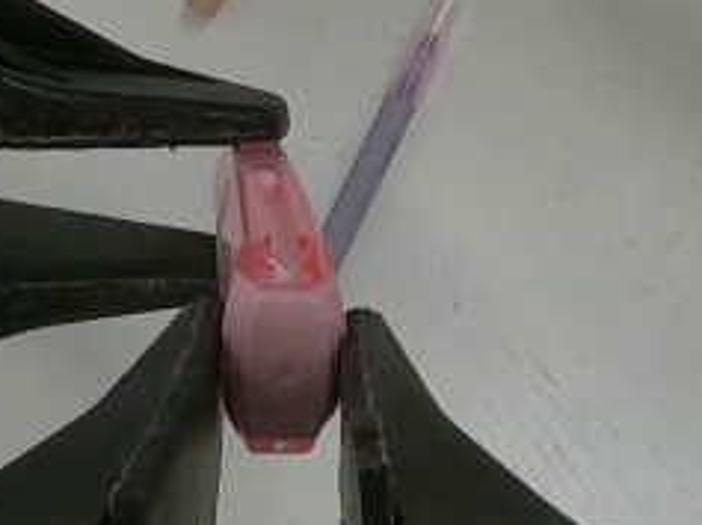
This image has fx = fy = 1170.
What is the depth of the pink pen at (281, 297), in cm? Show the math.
Actual size ~ 1.3 cm
Edge pixels: (223, 299), (339, 296)
Size in the image = sqrt((339 - 223)**2 + (299 - 296)**2) = 116 px
Depth = focal length * actual size / size in the image = 1170 * 1.3 / 116 = 13.1 cm
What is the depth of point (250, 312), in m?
0.133
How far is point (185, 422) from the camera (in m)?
0.104
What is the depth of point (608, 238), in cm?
38.5
